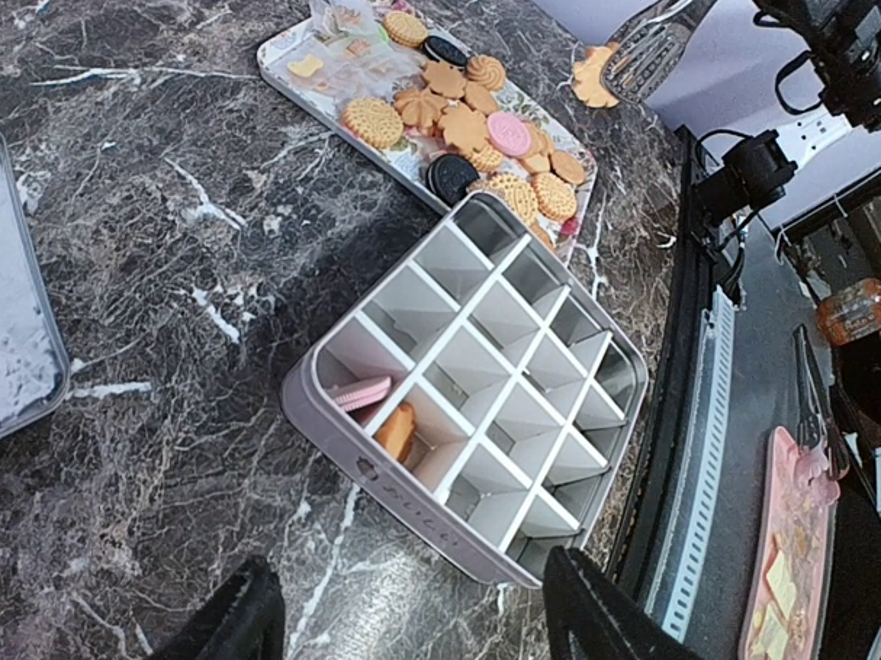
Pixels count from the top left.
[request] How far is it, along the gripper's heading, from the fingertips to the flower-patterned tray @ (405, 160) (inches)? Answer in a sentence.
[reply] In the gripper's forward direction, the gap from the tips to the flower-patterned tray @ (405, 160) measures 12.4in.
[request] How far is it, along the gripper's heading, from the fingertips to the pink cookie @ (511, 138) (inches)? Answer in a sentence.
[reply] In the gripper's forward direction, the gap from the tips to the pink cookie @ (511, 138) measures 14.3in.
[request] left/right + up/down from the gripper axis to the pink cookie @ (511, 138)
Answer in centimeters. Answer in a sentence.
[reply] The in-plane displacement from the gripper axis to the pink cookie @ (511, 138) amounts to 8.7cm to the right and 6.1cm up.
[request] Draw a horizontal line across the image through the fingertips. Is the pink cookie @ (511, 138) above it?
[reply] Yes.
